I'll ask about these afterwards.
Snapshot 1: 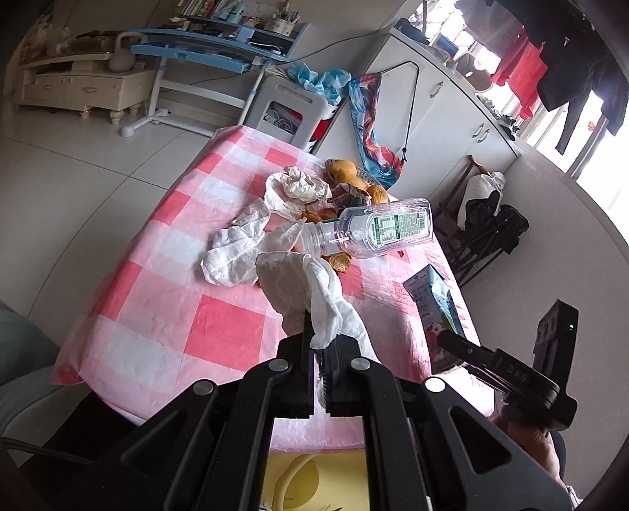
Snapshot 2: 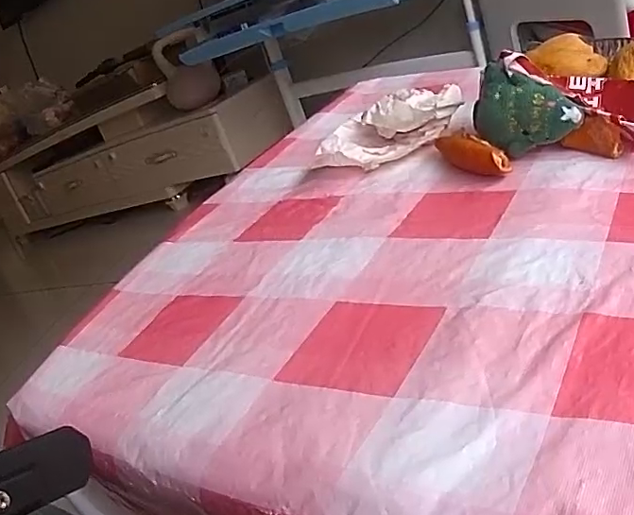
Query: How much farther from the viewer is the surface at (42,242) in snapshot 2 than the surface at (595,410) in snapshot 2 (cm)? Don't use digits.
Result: two hundred thirty-one centimetres
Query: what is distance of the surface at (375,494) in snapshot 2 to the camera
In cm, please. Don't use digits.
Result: sixteen centimetres
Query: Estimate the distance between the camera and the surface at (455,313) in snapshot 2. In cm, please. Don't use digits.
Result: twenty-three centimetres
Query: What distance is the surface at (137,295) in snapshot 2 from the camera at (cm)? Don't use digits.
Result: thirty-five centimetres
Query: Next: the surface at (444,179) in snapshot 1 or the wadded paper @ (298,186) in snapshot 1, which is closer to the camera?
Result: the wadded paper @ (298,186) in snapshot 1
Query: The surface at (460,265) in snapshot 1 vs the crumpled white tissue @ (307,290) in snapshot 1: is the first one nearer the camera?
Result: no
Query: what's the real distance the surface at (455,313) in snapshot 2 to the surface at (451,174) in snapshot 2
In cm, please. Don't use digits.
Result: fifteen centimetres
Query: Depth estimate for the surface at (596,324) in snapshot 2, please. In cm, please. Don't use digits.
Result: nineteen centimetres
